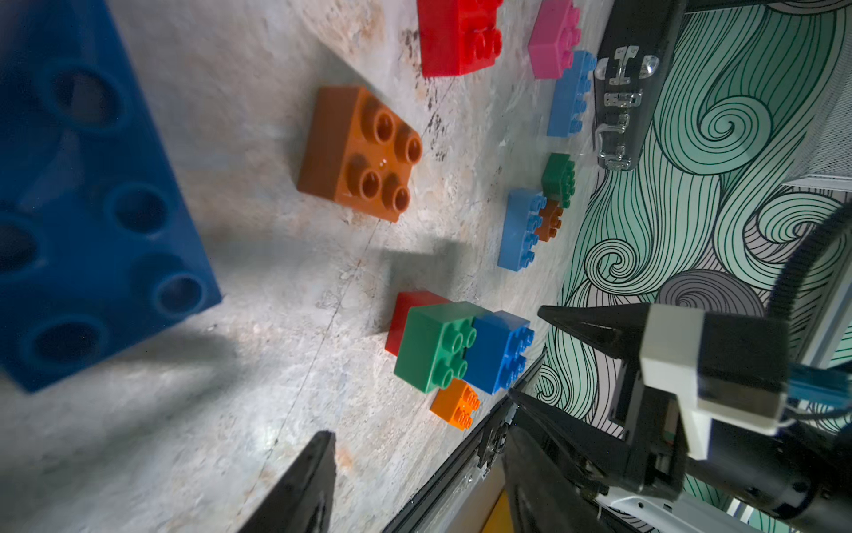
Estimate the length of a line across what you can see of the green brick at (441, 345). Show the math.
True span: about 2.9 cm
Opposite edges: (403, 331), (463, 353)
Span in pixels = sqrt((463 - 403)^2 + (353 - 331)^2) = 64 px
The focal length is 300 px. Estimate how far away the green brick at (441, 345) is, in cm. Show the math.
Distance = focal length * true span / span in pixels = 300 * 2.9 / 64 = 13.6 cm
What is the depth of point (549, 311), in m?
0.263
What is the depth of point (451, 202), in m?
0.184
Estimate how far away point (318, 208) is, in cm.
10.8
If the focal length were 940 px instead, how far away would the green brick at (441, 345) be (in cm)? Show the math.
Distance = focal length * true span / span in pixels = 940 * 2.9 / 64 = 42.6 cm
